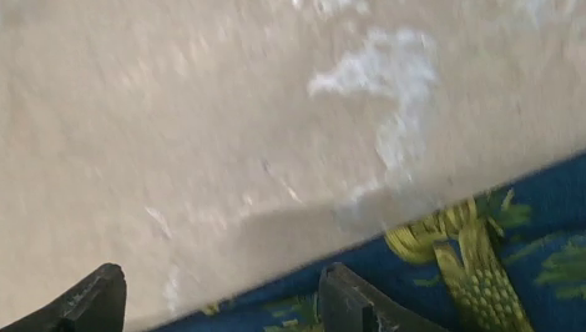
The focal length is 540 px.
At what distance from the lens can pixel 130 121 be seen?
0.593ft

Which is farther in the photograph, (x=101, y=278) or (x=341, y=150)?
(x=341, y=150)

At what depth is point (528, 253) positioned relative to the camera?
13.4cm

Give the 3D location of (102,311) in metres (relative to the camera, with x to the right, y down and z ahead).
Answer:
(-0.043, 0.033, 0.116)

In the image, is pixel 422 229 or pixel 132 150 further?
pixel 132 150

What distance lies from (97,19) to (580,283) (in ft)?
0.530

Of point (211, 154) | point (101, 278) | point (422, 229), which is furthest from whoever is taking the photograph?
point (211, 154)

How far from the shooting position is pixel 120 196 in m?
0.185

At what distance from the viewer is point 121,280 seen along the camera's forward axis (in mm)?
136

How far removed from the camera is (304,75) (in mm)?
155

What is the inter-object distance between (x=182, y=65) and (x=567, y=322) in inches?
4.97

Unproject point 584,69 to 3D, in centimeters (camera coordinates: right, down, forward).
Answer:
(6.3, -2.1, 13.0)

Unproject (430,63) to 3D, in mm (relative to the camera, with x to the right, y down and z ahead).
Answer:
(33, -25, 142)

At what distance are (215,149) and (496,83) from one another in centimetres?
8.0

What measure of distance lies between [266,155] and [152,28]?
5.7 centimetres

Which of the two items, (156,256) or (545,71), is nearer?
(545,71)

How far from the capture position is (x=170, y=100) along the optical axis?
174 mm

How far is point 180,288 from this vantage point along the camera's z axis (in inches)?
7.04

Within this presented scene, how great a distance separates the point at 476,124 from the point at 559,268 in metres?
0.039

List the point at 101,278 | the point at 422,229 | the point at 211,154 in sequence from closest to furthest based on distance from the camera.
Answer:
the point at 101,278
the point at 422,229
the point at 211,154

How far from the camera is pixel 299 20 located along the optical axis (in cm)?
15.4

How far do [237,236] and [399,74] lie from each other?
0.067 m

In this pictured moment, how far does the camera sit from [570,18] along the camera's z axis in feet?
0.426
